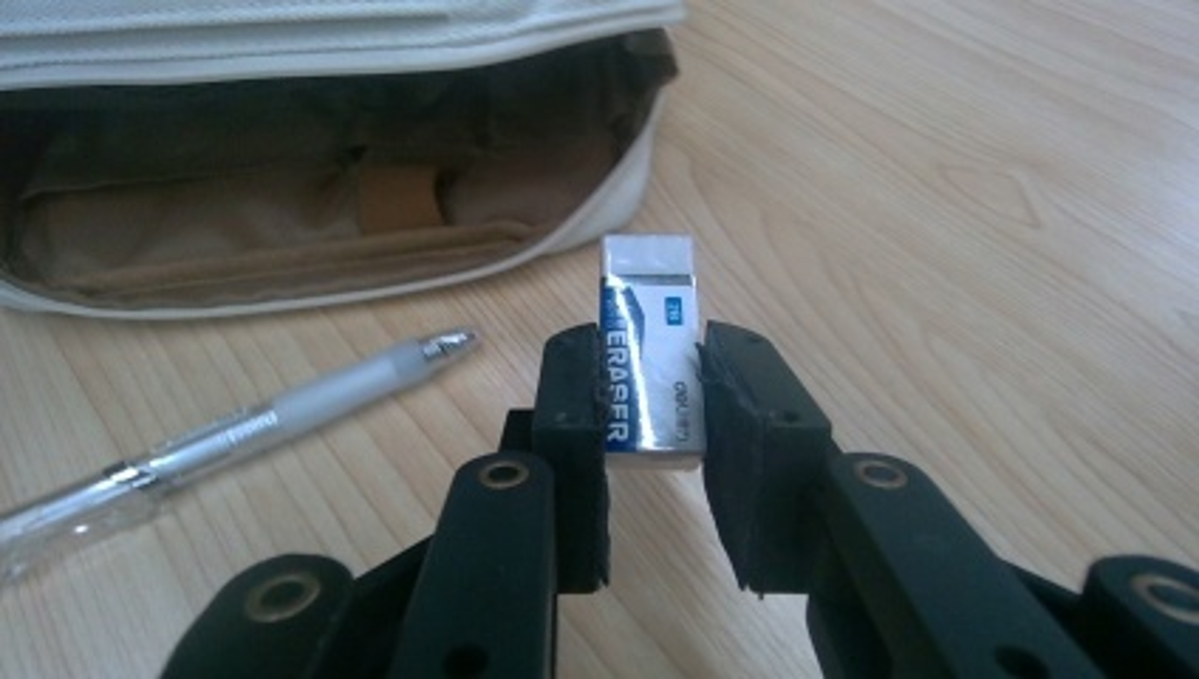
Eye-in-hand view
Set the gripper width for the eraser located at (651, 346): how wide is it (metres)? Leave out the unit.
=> 0.013
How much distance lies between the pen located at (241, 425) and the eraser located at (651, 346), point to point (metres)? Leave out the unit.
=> 0.115
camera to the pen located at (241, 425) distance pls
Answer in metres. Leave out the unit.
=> 0.151
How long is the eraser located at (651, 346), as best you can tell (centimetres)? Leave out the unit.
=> 3.5
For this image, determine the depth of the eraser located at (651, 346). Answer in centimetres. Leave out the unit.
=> 9.1
